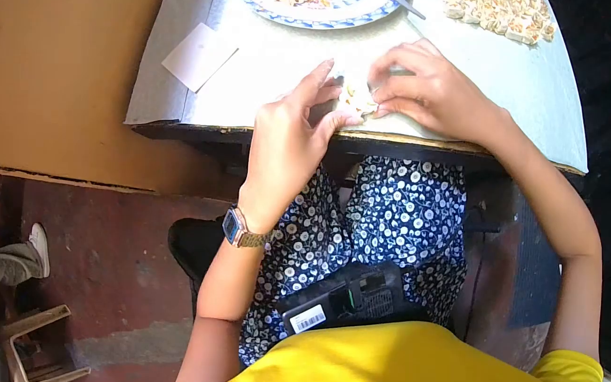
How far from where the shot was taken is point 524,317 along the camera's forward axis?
2.268 feet

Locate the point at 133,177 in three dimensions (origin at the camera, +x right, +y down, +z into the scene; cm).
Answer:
(-25.5, -1.8, 37.5)

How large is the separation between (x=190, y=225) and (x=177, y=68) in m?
0.221

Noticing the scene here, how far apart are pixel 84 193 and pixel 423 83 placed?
3.642ft

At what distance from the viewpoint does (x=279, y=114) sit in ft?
0.717

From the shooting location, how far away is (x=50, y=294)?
2.628ft

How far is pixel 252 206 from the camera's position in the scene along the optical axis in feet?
0.828

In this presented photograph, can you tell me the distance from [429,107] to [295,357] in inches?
10.10

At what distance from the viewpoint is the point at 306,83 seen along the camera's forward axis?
0.229 meters

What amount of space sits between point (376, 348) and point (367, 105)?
0.234 m

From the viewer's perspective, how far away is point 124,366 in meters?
0.779

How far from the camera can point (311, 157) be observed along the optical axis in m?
0.243

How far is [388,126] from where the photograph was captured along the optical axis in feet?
0.920

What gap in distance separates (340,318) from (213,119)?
323mm

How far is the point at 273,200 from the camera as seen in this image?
0.795 feet

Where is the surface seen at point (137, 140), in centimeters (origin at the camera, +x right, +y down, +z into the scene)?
(-23.3, -7.0, 35.1)

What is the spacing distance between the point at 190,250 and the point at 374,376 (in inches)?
12.34

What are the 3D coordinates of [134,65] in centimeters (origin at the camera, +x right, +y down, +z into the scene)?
(-21.5, -15.9, 29.5)
